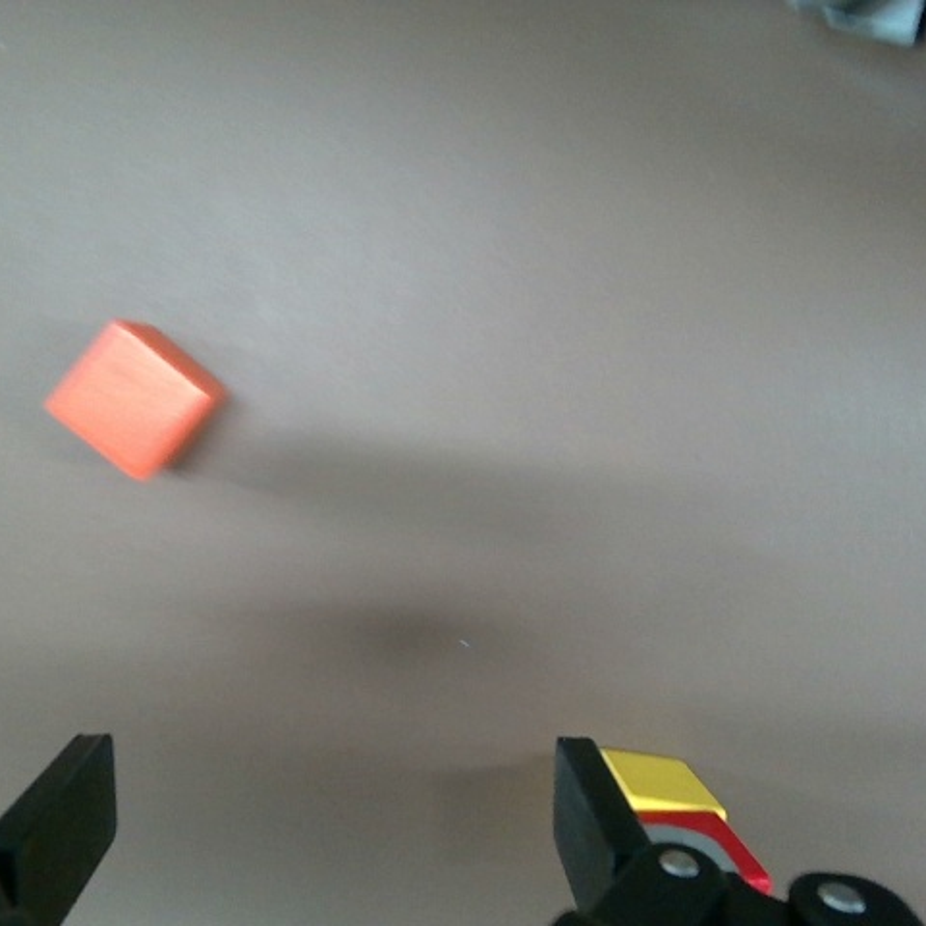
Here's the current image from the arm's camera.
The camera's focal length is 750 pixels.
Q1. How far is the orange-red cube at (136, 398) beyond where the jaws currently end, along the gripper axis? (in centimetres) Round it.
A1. 16 centimetres

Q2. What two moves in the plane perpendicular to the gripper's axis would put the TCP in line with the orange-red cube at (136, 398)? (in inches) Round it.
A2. 4 inches left and 3 inches up

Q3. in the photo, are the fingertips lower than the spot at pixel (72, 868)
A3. no

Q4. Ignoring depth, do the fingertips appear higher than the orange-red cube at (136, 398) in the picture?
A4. no

